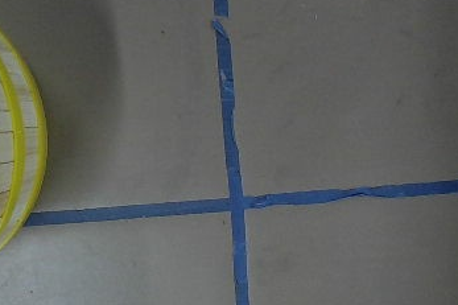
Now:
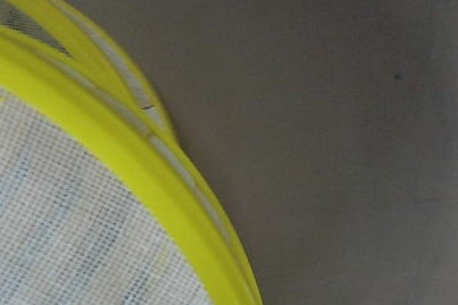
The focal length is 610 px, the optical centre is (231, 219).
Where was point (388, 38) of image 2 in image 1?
[155, 8]
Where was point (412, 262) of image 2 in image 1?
[178, 155]
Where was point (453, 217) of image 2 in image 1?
[202, 125]
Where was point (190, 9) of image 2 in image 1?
out of view
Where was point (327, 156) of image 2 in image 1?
[120, 83]
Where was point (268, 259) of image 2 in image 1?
[84, 152]
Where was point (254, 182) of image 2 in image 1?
[73, 100]
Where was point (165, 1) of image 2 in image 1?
out of view
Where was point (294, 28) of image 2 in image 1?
[96, 0]
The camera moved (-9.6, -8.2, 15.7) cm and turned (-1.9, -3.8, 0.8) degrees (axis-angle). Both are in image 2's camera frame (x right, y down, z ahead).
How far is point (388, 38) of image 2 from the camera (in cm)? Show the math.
In image 1: (155, 8)
Lens distortion: small
Corrected for the turn = (155, 8) rotated by (1.9, 3.8, -0.8) degrees = (192, -13)
Parallax in x = 192 − 388 = -196 px
Pixels from centre = 192 − 231 = -39 px
Depth = (focal length × move right − pixels from centre × move ahead) ÷ parallax = (610 × (-9.6) − (-39) × 15.7) ÷ (-196) = (-5856 − (-612.3)) ÷ (-196) = -5243.7 ÷ (-196) = 26.8 cm
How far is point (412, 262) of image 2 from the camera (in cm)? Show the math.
In image 1: (178, 155)
Lens distortion: small
Corrected for the turn = (178, 155) rotated by (1.9, 3.8, -0.8) degrees = (217, 135)
Parallax in x = 217 − 412 = -195 px
Pixels from centre = 217 − 231 = -14 px
Depth = (focal length × move right − pixels from centre × move ahead) ÷ parallax = (610 × (-9.6) − (-14) × 15.7) ÷ (-195) = (-5856 − (-219.8)) ÷ (-195) = -5636.2 ÷ (-195) = 28.9 cm
